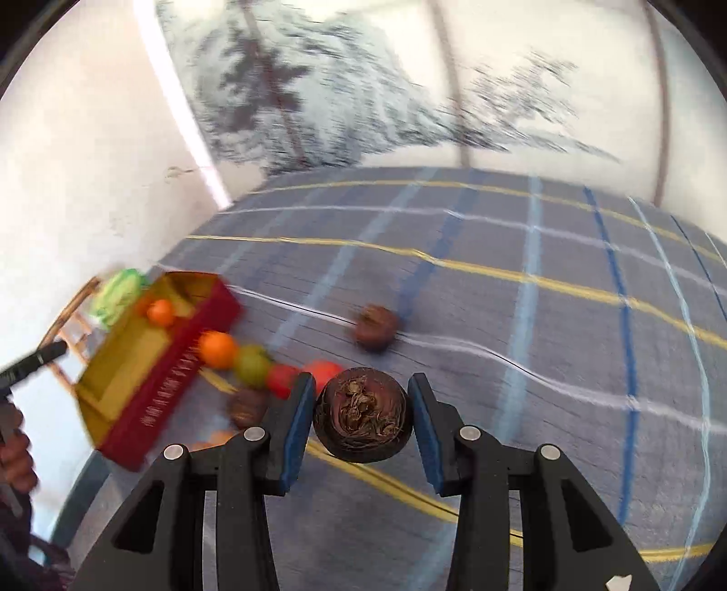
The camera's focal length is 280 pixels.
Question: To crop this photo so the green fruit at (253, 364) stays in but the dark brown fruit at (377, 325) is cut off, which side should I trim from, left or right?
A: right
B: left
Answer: A: right

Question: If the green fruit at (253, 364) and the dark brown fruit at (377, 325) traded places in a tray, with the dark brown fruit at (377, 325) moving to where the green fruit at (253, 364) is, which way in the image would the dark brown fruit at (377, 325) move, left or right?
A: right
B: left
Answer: B: left

